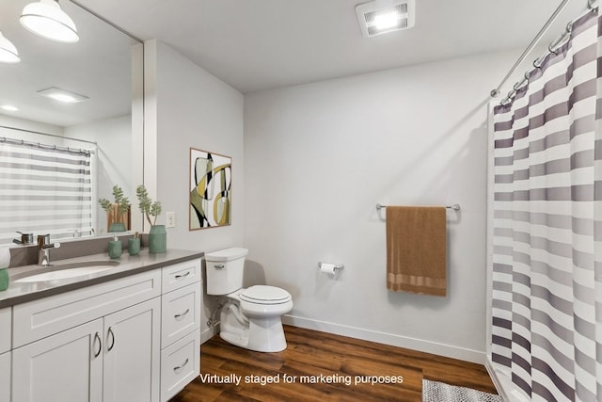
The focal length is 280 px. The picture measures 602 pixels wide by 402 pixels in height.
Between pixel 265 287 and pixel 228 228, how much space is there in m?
0.70

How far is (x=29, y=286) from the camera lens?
3.60 ft

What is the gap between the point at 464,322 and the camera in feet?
7.29

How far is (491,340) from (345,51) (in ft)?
7.84

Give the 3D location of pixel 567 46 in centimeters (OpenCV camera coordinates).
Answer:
(104, -60, 109)

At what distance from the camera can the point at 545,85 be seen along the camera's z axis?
121cm

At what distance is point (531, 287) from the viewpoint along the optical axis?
1230mm

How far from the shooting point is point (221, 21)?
1821mm

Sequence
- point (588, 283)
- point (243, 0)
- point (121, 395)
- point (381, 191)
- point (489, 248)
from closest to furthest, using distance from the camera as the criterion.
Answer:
point (588, 283) → point (121, 395) → point (243, 0) → point (489, 248) → point (381, 191)

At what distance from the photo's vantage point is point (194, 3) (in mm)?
1657

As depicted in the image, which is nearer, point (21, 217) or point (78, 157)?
point (21, 217)

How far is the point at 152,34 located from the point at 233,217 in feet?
5.46

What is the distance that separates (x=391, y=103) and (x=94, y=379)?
2657mm

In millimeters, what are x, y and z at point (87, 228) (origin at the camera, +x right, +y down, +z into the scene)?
(-1350, 172, 1766)

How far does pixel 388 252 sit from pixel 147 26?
2441mm

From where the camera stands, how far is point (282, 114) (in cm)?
285

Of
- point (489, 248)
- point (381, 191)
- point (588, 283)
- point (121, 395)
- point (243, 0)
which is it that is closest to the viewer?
point (588, 283)

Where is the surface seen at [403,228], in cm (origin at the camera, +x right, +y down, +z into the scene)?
(85, 23, 231)

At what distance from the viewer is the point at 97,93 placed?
190 cm

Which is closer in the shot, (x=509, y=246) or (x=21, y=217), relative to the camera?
(x=21, y=217)

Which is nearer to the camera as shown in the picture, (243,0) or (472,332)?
(243,0)

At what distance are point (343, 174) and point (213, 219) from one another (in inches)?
50.4

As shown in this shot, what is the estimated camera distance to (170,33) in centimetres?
195
